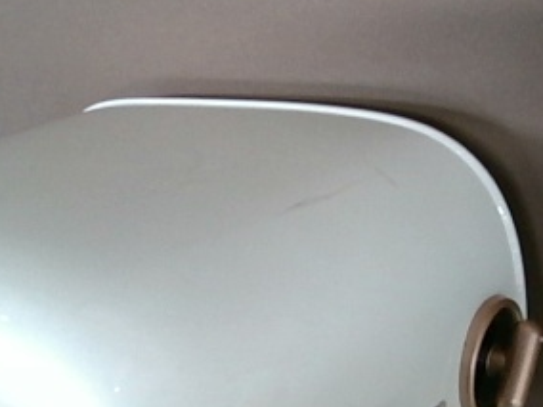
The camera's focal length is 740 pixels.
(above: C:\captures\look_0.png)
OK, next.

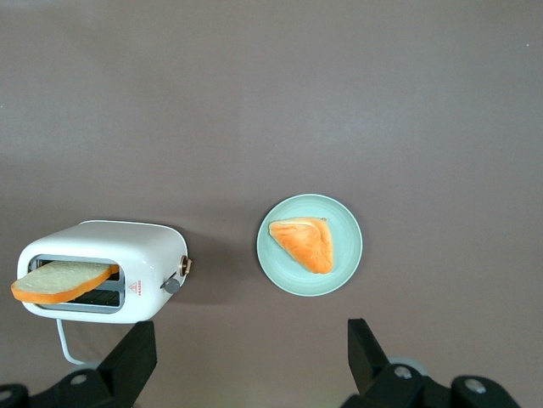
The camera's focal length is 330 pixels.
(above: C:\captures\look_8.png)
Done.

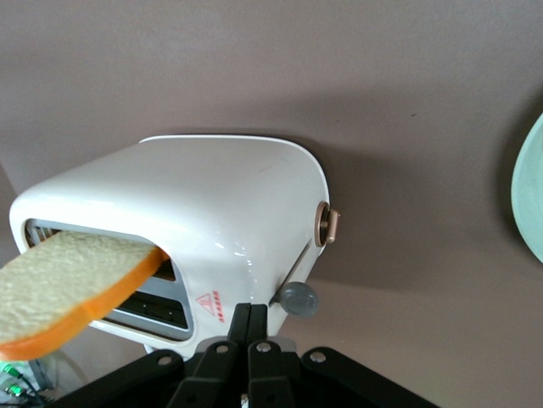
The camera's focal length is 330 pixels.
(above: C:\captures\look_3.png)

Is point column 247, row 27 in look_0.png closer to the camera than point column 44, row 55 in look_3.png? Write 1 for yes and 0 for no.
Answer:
1
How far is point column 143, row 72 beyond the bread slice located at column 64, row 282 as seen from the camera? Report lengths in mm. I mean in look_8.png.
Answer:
154 mm
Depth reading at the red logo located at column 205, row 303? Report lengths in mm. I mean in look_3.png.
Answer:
198 mm
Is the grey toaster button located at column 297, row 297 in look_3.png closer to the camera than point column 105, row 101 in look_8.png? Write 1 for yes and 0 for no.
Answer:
1
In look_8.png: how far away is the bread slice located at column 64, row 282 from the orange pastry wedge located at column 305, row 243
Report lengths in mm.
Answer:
379 mm
